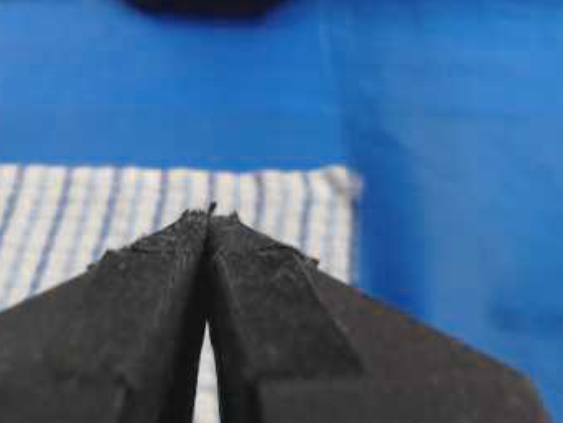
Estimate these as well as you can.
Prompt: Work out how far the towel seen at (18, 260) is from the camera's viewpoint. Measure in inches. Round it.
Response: 20 in.

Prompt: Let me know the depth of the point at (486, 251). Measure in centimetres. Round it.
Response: 55 cm.

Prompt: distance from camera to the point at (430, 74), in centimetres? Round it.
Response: 67 cm.

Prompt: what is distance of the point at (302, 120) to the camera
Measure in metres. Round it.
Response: 0.62 m.

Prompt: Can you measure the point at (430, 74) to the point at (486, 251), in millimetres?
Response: 157 mm.

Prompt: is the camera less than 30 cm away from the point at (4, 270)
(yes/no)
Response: No.

